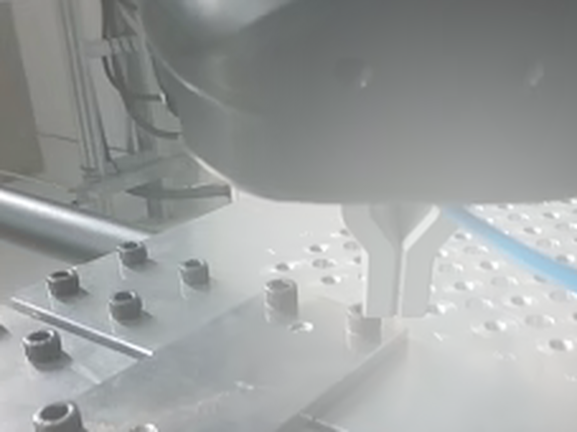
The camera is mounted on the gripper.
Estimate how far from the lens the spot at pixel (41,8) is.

8.0 ft from the camera.

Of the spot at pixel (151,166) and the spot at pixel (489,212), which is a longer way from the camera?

the spot at pixel (151,166)

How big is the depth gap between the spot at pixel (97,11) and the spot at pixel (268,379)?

About 6.1 ft.

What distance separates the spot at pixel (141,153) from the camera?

Roughly 7.2 ft.

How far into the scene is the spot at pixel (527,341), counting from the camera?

I'd estimate 0.7 ft.

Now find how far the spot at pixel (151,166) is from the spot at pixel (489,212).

Somewhere around 6.2 ft.

